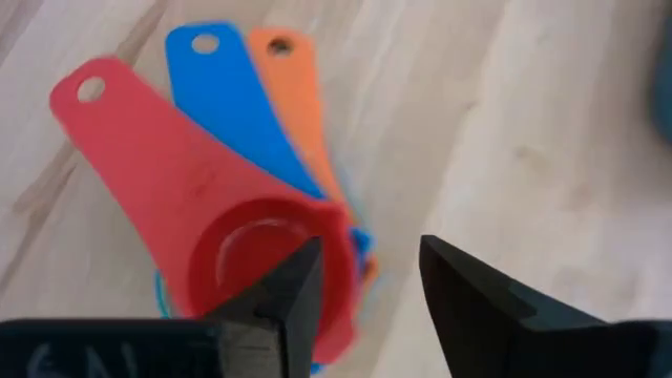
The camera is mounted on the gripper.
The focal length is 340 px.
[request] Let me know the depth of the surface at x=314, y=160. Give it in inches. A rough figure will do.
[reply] The surface at x=314, y=160 sits about 5 inches away.
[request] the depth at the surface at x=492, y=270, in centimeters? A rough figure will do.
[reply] 8 centimeters, roughly.
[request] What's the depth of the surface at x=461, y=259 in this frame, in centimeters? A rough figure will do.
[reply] Approximately 8 centimeters.
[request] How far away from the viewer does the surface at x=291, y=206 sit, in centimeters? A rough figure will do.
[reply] Roughly 12 centimeters.
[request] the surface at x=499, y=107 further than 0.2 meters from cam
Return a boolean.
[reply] True
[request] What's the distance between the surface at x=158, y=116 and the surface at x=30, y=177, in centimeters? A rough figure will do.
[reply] The distance is about 9 centimeters.
